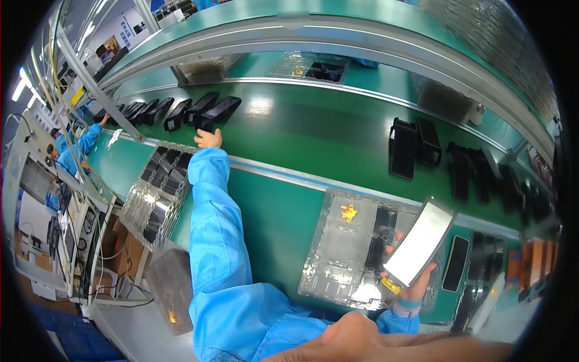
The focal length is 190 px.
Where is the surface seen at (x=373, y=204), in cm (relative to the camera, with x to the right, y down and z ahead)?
(23.0, 6.7, 43.7)

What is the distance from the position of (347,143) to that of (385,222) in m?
0.696

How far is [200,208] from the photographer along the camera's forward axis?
1.132 feet

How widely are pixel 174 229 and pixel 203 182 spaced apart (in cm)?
26.0

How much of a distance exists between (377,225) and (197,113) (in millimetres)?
767

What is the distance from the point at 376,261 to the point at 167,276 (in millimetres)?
855

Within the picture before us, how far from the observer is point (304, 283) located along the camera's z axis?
1.215 ft

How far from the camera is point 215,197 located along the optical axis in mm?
369

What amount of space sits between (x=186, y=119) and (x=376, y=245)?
2.745 ft

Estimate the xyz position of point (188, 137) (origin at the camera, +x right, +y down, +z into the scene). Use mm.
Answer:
(-408, -175, 708)

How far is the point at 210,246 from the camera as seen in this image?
0.288m

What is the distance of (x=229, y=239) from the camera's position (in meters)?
0.308

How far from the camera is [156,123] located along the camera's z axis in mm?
801

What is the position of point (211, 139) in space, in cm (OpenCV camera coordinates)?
(-22.1, -12.0, 52.8)

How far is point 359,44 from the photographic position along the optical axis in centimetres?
18.0

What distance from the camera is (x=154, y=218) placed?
3.060 feet

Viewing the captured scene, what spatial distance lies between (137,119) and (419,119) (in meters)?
1.476

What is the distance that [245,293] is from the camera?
0.224 m
